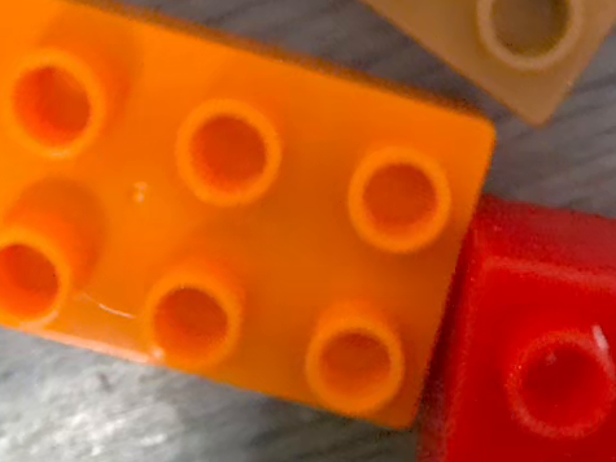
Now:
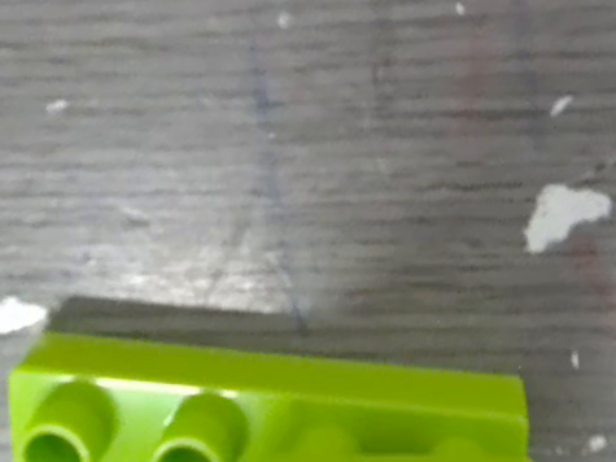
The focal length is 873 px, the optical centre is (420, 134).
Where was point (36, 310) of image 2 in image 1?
out of view
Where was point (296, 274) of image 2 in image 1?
out of view
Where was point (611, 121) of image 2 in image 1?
out of view
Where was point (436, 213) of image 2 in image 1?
out of view
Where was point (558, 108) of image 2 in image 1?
out of view
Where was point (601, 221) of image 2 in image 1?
out of view
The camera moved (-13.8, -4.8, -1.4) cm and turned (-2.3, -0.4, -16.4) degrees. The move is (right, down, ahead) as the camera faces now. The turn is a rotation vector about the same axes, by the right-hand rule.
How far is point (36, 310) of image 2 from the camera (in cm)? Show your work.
Match in image 1: out of view, so can't triangulate
Depth by eye ≈ 11.1 cm
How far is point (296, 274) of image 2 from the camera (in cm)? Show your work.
Match in image 1: out of view, so can't triangulate
Depth by eye ≈ 10.7 cm
